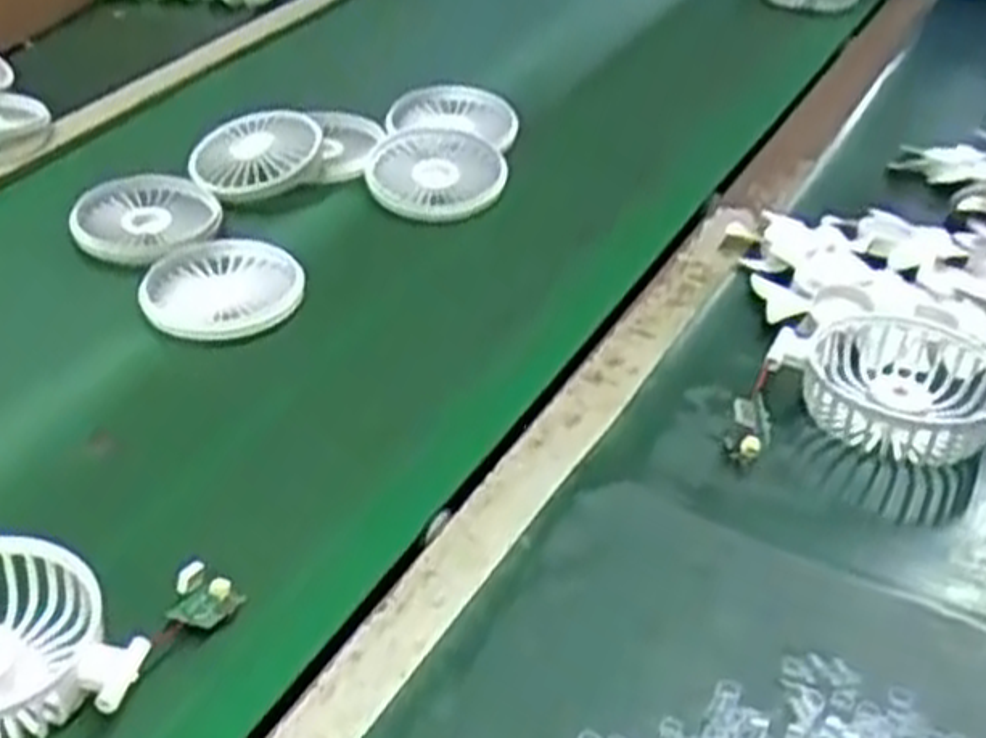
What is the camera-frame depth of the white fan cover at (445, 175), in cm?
81.3
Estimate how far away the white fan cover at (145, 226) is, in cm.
75.8
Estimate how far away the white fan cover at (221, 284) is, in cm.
70.2
